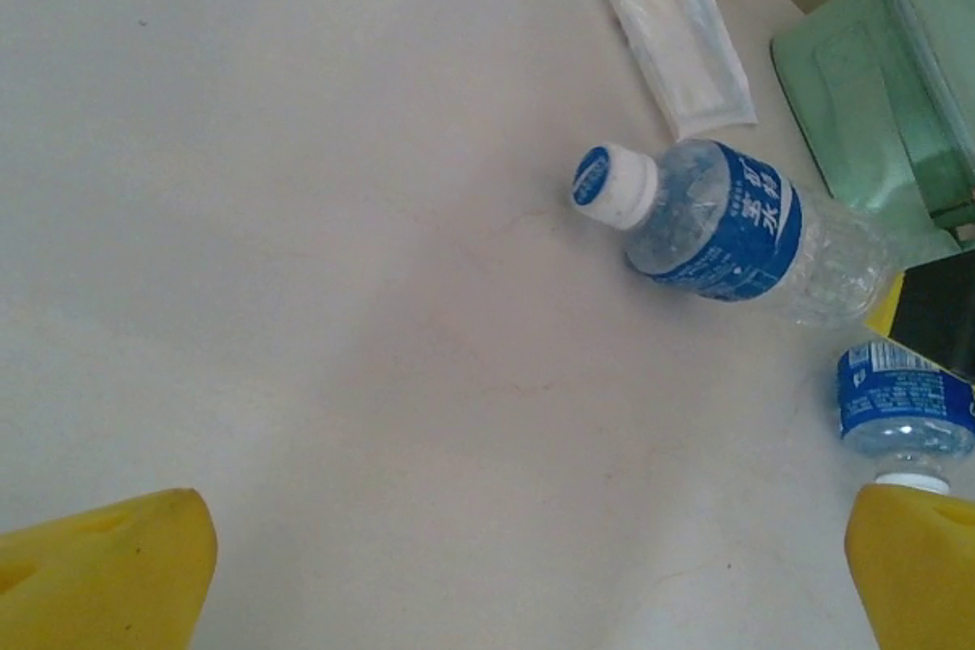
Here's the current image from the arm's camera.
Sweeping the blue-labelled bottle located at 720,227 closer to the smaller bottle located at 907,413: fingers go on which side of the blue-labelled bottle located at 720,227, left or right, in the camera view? Left
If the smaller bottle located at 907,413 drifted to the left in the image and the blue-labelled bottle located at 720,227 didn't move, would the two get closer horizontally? Yes
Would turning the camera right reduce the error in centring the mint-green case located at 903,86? Yes
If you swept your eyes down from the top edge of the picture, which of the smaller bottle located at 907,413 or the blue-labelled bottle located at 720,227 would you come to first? The blue-labelled bottle
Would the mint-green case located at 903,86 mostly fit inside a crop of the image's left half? No
